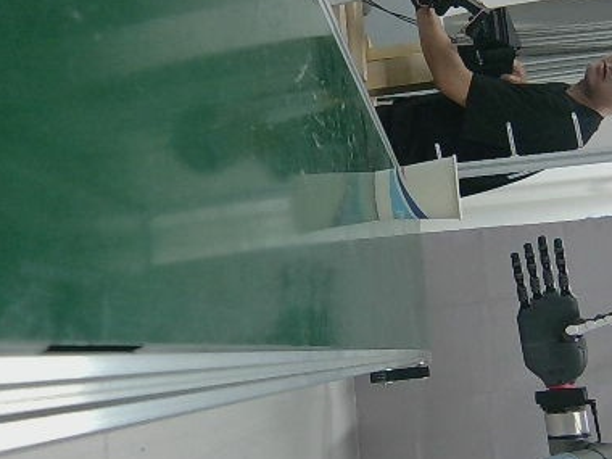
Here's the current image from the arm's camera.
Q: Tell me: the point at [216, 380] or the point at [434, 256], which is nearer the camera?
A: The closer one is the point at [216, 380].
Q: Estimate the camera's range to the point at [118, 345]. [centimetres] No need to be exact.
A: Approximately 19 cm.
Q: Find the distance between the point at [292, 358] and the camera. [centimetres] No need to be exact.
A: Looks like 36 cm.
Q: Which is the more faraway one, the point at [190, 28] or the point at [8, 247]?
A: The more distant is the point at [190, 28].
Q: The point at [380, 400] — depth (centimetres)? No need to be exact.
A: About 172 cm.
